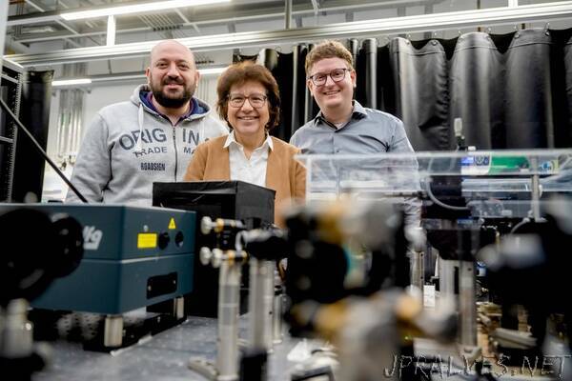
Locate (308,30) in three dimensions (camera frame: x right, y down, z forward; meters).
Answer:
(0.13, -0.91, 2.36)

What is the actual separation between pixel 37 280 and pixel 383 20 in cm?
216

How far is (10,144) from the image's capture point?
7.82 ft

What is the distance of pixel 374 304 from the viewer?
0.46 m

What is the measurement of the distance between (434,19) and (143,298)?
2.05 meters

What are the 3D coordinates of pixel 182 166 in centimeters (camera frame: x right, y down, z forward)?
(-46, -11, 186)

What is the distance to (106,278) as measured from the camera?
0.75m

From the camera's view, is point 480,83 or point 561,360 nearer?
point 561,360

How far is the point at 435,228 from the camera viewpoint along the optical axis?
2.43ft

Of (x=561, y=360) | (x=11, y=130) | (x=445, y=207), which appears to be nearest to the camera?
(x=561, y=360)

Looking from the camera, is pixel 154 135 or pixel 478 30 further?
pixel 478 30

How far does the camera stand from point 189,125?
1983 mm

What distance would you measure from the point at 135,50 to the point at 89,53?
12.5 inches

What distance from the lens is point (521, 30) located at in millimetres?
2529

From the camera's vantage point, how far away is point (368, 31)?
227 centimetres

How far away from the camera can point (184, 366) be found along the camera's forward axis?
0.71 m

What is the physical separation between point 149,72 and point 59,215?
1507mm

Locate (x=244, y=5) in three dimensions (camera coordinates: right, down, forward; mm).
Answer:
(-397, -1775, 3986)

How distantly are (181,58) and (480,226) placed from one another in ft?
5.25

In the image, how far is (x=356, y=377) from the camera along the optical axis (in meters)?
0.42

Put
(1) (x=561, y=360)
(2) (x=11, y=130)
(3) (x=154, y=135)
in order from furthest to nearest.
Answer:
(2) (x=11, y=130)
(3) (x=154, y=135)
(1) (x=561, y=360)

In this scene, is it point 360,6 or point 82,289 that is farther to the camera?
point 360,6

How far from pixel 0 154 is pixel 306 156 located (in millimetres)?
2151
